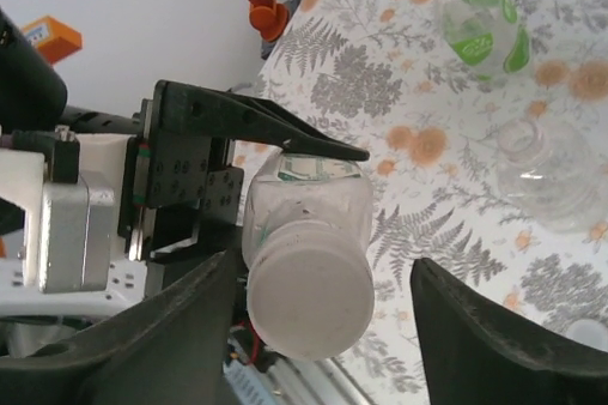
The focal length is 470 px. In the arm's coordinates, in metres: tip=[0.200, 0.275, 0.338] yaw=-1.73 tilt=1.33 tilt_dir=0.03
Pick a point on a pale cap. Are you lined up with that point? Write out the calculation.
Pale cap: pixel (310, 290)
Where the gripper would land, going straight down: (322, 263)
Gap right in the picture ≈ 0.000 m
Gap up in the picture ≈ -0.009 m
Picture right, in the arm's axes = (cos(yaw), sin(yaw)) = (cos(-1.73), sin(-1.73)) = (-0.159, -0.987)
Picture up, in the arm's axes = (-sin(yaw), cos(yaw)) = (0.987, -0.159)
Move = gap right · picture right + gap up · picture up = 0.000 · (-0.159, -0.987) + (-0.009) · (0.987, -0.159) = (-0.009, 0.001) m
Goal = tip + move = (0.200, 0.275) + (-0.009, 0.001) = (0.191, 0.276) m
Distance to move = √((-0.009)² + 0.001²) = 0.009 m
Lined up (within 0.02 m)? 0.009 < 0.02, so yes
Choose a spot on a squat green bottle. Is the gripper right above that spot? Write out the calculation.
Squat green bottle: pixel (484, 28)
Where the gripper would land, going straight down: (322, 263)
Gap right in the picture ≈ 0.001 m
Gap up in the picture ≈ 0.259 m
Picture right, in the arm's axes = (cos(yaw), sin(yaw)) = (cos(-1.73), sin(-1.73)) = (-0.159, -0.987)
Picture up, in the arm's axes = (-sin(yaw), cos(yaw)) = (0.987, -0.159)
Move = gap right · picture right + gap up · picture up = 0.001 · (-0.159, -0.987) + 0.259 · (0.987, -0.159) = (0.255, -0.042) m
Goal = tip + move = (0.200, 0.275) + (0.255, -0.042) = (0.455, 0.233) m
Distance to move = √(0.255² + (-0.042)²) = 0.258 m
Lined up (within 0.02 m)? 0.258 ≥ 0.02, so no
